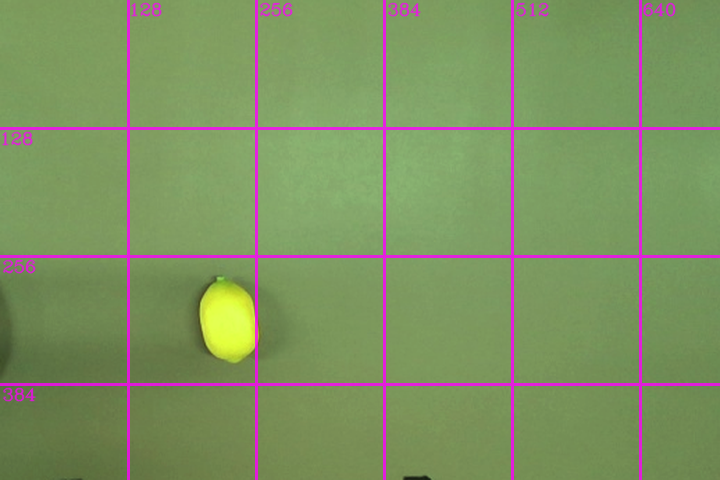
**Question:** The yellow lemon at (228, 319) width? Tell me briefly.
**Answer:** In reality, the yellow lemon at (228, 319) is 60 mm wide.

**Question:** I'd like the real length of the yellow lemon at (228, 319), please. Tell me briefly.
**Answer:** Judging from the image, the yellow lemon at (228, 319) is about 91 mm long.

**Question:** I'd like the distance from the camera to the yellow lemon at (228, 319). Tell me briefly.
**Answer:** The distance from the camera to the yellow lemon at (228, 319) is 547 mm.

